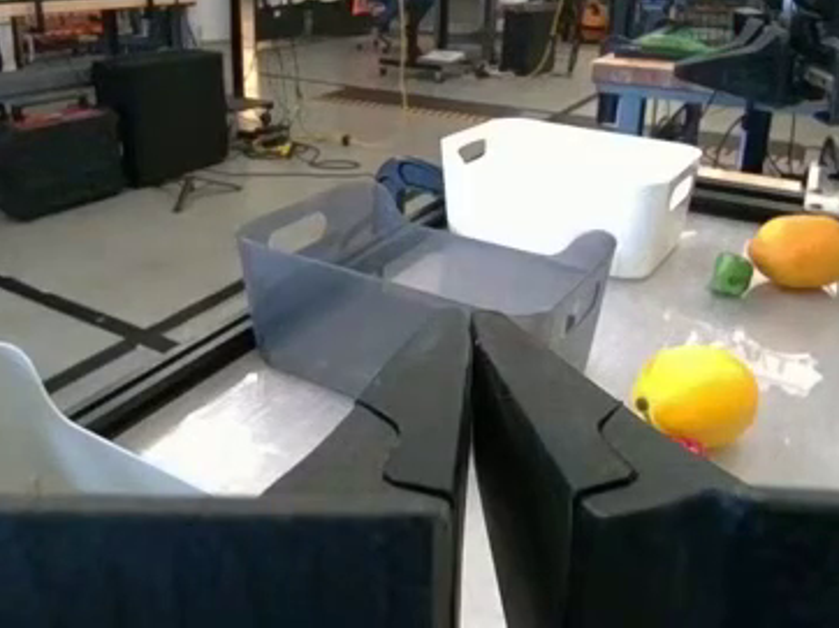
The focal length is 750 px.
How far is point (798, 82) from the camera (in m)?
0.56
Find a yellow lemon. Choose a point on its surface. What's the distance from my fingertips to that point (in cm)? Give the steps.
Where the fingertips would meet: pixel (476, 349), depth ≈ 11.0 cm
Yellow lemon: pixel (696, 383), depth ≈ 36.5 cm
Ahead = object depth − fingertip depth = 36.5 − 11.0 = 25.5 cm
Right of the fingertips ≈ 13.1 cm
Down from the fingertips ≈ 6.2 cm
Straight-line distance = √(ahead² + right² + down²) = √(25.5² + 13.1² + 6.2²) = 29.3 cm
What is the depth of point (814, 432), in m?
0.40
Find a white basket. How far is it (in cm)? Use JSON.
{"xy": [552, 184], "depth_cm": 58.7}
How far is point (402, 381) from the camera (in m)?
0.08
